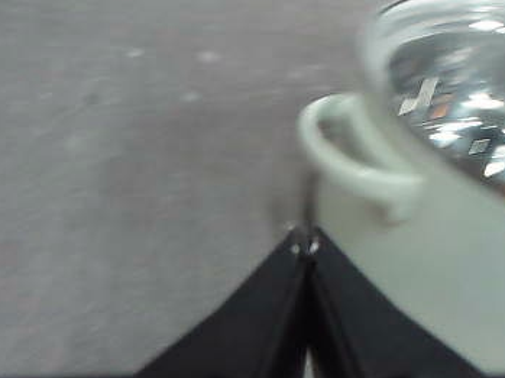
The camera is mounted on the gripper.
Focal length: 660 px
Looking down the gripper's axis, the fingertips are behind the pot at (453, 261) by 12.8 cm.
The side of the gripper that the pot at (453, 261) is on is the right.
